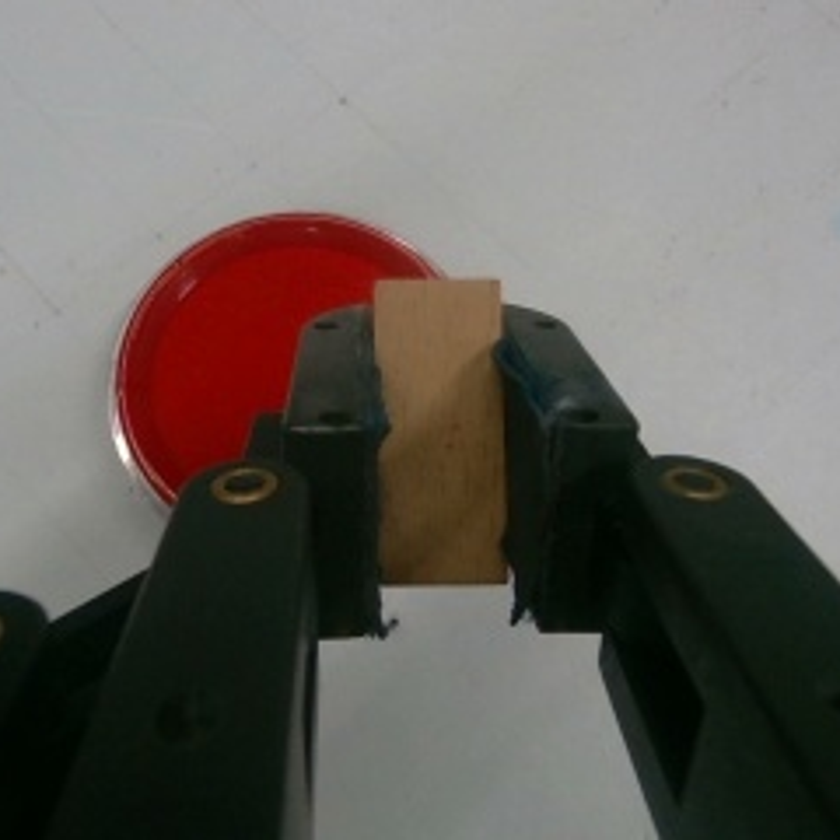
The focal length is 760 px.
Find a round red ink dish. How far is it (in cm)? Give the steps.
Pixel: (288, 267)
Endpoints: (117, 439), (357, 220)
Apparent size = sqrt((357 - 117)^2 + (439 - 220)^2) = 325 px
Actual size ≈ 7.0 cm
Depth = focal length * actual size / apparent size = 760 * 7.0 / 325 = 16.4 cm
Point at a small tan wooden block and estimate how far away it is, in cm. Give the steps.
Pixel: (435, 320)
Endpoints: (437, 280), (443, 581)
Apparent size = sqrt((443 - 437)^2 + (581 - 280)^2) = 301 px
Actual size ≈ 3.9 cm
Depth = focal length * actual size / apparent size = 760 * 3.9 / 301 = 9.8 cm
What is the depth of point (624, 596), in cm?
8.2
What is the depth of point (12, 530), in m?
0.163
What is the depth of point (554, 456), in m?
0.082
